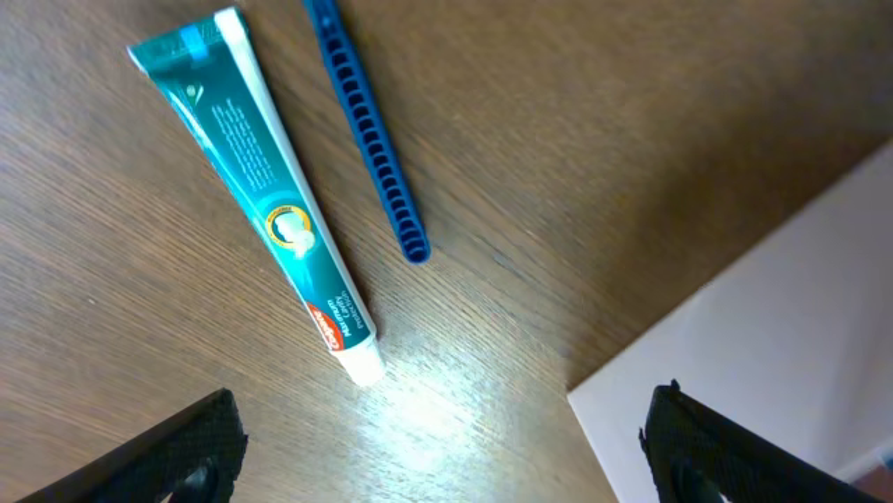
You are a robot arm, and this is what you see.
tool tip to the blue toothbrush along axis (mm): 94
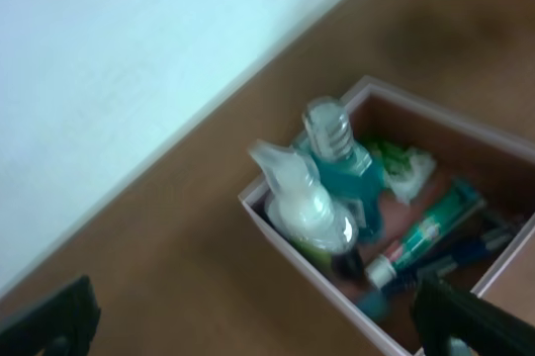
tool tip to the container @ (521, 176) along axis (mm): 187
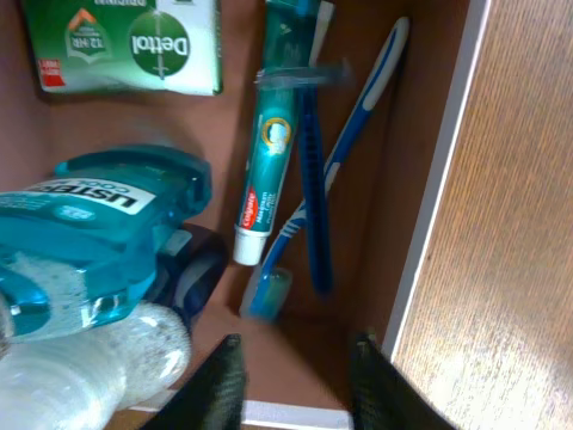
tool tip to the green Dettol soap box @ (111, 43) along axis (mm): 124
